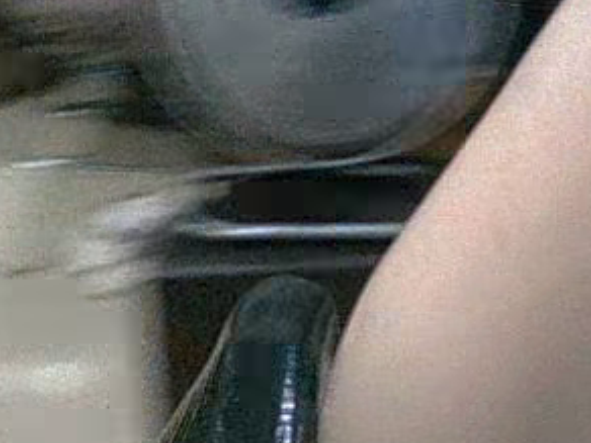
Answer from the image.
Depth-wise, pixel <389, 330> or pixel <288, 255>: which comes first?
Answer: Pixel <389, 330>
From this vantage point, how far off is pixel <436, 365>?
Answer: 0.058 meters
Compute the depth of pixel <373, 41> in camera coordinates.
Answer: 1.015 meters
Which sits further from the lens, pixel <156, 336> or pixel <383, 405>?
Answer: Pixel <156, 336>
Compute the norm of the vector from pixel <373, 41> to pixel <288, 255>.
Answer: 0.286 meters
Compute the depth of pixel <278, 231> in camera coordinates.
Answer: 1.039 meters
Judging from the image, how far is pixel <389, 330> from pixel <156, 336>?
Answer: 0.982 meters
